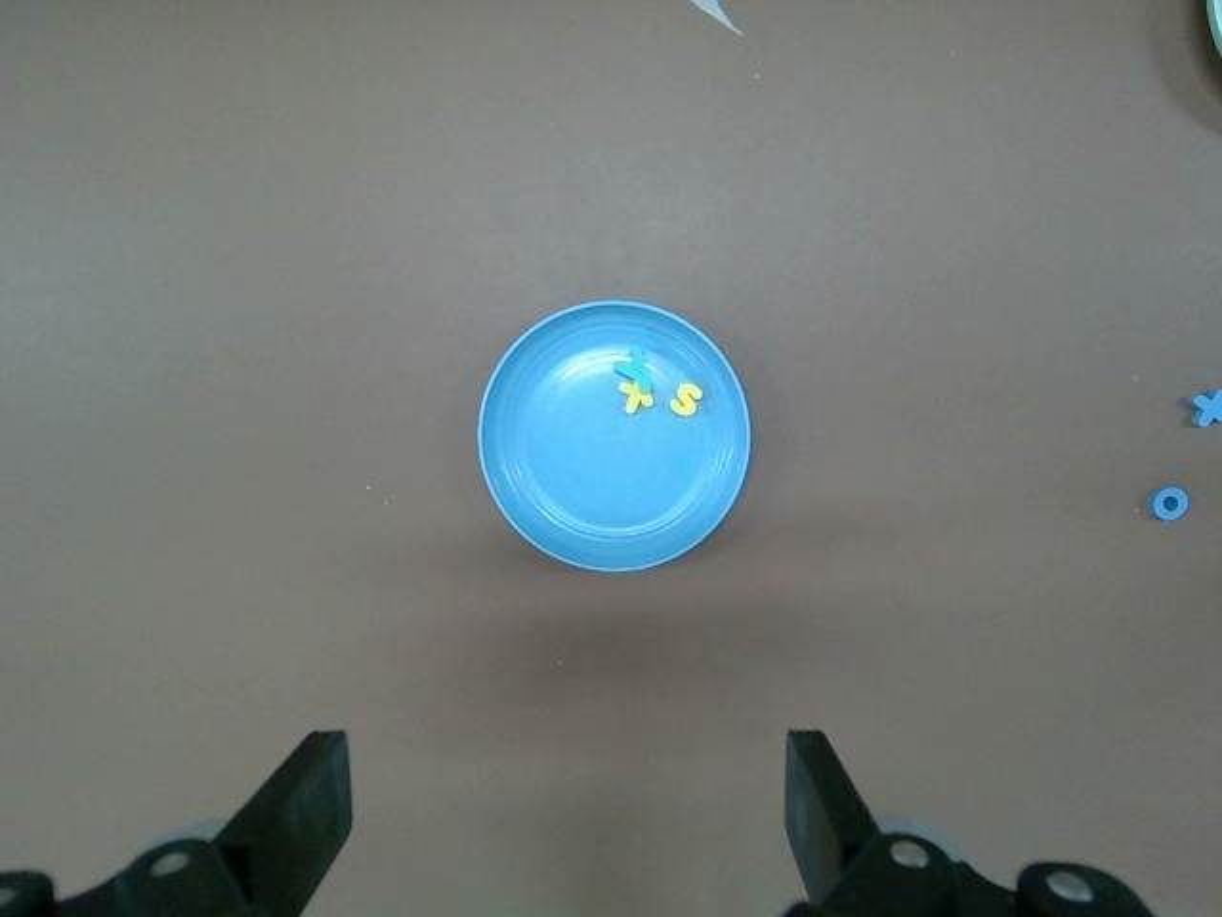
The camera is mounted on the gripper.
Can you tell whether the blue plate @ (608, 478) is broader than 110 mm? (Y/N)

Y.

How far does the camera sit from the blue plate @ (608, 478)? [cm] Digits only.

55.8

